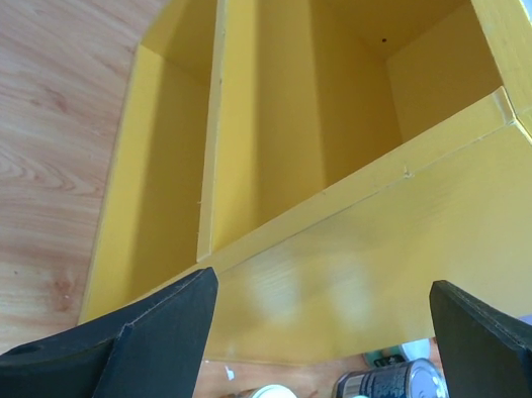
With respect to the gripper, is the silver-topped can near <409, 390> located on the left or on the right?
right
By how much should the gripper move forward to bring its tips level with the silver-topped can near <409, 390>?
~6.0 cm
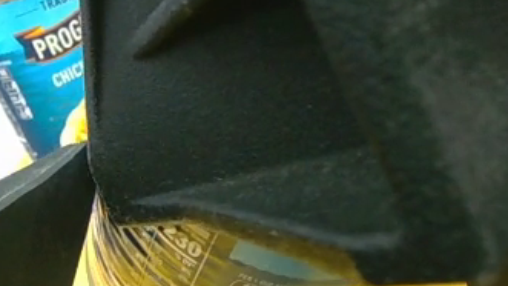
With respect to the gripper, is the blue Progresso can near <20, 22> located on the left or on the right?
left
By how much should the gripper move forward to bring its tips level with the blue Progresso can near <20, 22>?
~11.9 cm
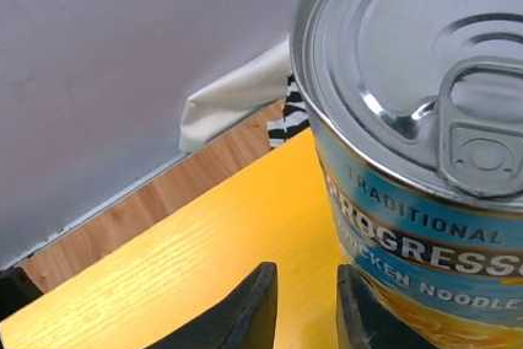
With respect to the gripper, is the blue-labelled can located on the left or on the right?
right
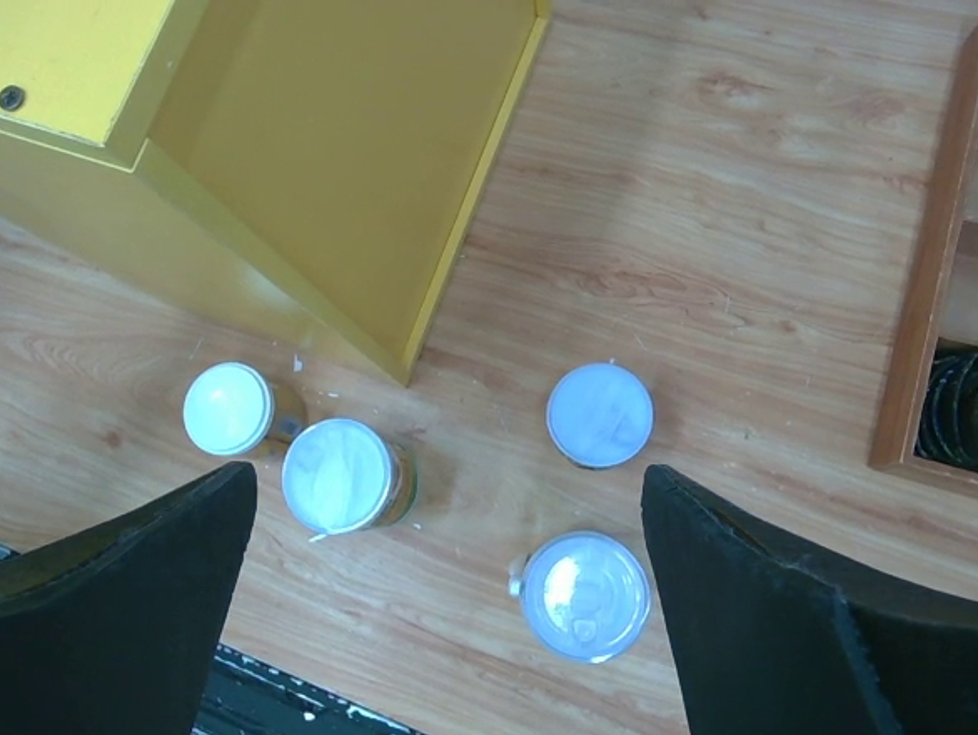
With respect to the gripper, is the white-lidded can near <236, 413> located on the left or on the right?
left
